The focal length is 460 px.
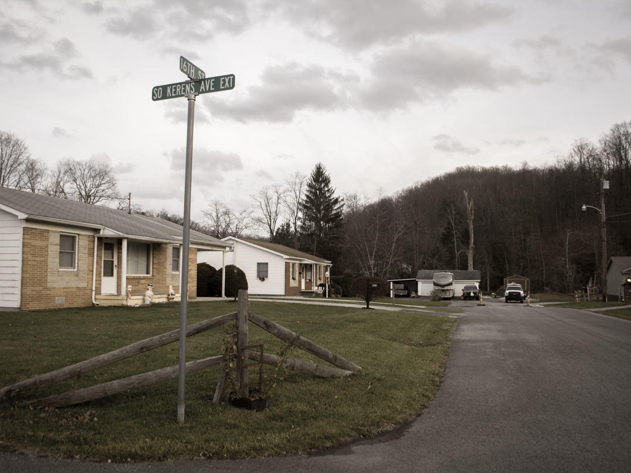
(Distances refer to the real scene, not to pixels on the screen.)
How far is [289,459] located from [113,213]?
68.7 ft

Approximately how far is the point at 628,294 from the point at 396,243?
90.2ft

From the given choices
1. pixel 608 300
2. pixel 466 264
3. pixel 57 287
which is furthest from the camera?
pixel 466 264

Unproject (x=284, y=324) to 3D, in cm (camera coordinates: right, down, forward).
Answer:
(-89, 249, 1302)

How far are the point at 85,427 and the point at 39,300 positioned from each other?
12382 mm

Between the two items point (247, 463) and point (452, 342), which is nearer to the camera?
point (247, 463)

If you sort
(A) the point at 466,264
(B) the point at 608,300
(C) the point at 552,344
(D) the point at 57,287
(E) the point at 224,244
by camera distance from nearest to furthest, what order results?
(C) the point at 552,344 < (D) the point at 57,287 < (E) the point at 224,244 < (B) the point at 608,300 < (A) the point at 466,264

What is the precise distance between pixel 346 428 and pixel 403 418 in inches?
35.6

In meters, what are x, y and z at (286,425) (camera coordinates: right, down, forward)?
(-0.32, 2.05, 5.01)

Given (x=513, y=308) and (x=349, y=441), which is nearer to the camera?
(x=349, y=441)

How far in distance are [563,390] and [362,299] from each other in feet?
86.7

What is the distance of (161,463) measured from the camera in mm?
4008

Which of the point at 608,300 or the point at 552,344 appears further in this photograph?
the point at 608,300

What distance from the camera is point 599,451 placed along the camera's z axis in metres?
4.59

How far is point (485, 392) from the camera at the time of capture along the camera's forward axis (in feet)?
23.1

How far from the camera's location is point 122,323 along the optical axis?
12.6m

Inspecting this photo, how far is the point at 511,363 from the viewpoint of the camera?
9.43 metres

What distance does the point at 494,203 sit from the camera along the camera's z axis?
75968 millimetres

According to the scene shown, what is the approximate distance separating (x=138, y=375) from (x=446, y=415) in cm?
378

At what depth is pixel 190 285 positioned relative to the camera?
2275cm

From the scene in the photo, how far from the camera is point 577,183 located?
213 feet

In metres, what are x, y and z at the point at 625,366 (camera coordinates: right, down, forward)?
(6.00, 2.53, 9.11)

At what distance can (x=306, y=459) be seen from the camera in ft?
14.0
